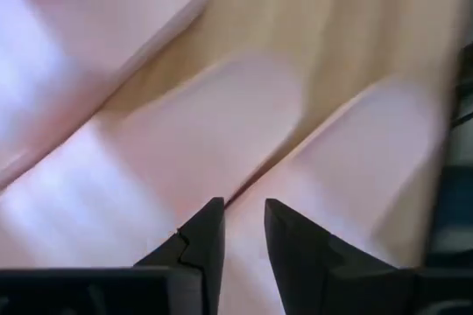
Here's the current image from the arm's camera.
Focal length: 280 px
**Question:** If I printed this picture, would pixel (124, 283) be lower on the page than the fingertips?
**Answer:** yes

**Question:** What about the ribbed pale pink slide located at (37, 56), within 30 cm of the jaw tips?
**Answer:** yes

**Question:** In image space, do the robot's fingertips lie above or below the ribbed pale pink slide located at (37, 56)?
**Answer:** below

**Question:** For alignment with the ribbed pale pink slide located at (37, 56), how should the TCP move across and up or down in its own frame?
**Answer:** left by 14.7 cm, then up by 5.7 cm

